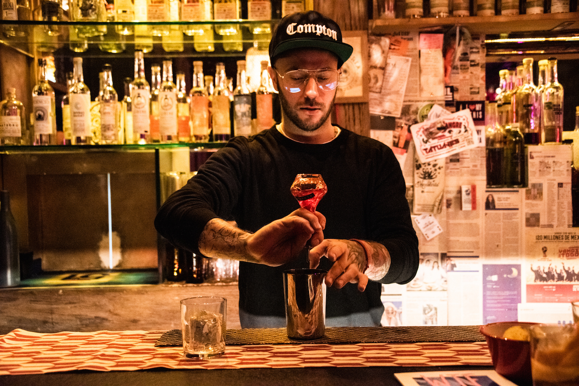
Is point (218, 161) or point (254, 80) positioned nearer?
point (218, 161)

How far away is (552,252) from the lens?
86.2 inches

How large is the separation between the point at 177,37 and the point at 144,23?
18 cm

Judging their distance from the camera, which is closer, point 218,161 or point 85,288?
point 218,161

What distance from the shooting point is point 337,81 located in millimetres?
1575

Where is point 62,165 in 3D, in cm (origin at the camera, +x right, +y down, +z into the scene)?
(-113, -13, 238)

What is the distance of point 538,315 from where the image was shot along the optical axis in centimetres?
221

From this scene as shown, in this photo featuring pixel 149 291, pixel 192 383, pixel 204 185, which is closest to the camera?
pixel 192 383

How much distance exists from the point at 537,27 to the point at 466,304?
4.21ft

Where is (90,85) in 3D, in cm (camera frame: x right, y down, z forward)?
(-99, -53, 238)

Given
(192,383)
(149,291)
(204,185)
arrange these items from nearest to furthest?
(192,383) < (204,185) < (149,291)

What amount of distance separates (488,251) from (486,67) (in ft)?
2.94

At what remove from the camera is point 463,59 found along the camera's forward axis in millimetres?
2162

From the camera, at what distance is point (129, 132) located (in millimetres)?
2229

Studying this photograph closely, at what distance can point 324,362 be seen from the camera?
90 cm

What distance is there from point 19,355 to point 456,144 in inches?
73.1

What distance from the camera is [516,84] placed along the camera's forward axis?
88.1 inches

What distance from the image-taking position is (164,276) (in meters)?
2.12

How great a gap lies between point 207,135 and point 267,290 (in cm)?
88

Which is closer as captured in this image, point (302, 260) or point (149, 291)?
point (302, 260)

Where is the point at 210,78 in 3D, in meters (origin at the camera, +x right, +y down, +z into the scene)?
(-0.38, -0.54, 2.27)

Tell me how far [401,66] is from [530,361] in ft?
5.33

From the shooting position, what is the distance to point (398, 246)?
141cm
